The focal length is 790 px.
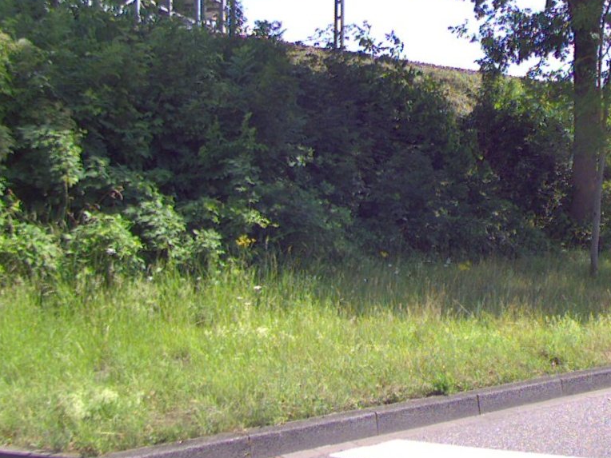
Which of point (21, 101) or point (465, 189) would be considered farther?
point (465, 189)

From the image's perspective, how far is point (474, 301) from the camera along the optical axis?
10307mm

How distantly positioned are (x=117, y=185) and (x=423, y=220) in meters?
5.53

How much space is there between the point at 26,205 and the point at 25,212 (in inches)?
14.8

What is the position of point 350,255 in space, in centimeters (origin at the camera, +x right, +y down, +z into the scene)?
(69, 38, 1189)

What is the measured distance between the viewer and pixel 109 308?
810cm

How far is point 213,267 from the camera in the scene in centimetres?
955

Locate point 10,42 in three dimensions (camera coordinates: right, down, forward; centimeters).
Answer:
(-340, -209, 946)

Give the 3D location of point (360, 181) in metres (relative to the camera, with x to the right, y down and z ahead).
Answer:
(0.92, -0.75, 13.14)

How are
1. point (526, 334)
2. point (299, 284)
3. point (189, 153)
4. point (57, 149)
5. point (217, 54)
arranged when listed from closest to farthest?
point (526, 334) → point (57, 149) → point (299, 284) → point (189, 153) → point (217, 54)

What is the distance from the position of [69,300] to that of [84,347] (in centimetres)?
53

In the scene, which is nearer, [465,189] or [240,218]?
[240,218]

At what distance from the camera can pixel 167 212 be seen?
9610mm

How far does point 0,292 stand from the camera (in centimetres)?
817

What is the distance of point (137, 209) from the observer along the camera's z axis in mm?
9506

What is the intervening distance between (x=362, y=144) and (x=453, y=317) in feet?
17.2

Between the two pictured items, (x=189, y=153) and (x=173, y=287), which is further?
(x=189, y=153)

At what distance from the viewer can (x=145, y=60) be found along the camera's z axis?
1156 cm

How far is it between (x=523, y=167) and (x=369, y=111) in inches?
234

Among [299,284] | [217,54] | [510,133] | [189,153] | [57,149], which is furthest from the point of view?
[510,133]

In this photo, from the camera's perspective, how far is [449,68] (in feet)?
89.8

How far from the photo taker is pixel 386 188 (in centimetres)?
1340

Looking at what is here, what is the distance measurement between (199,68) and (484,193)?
24.6ft
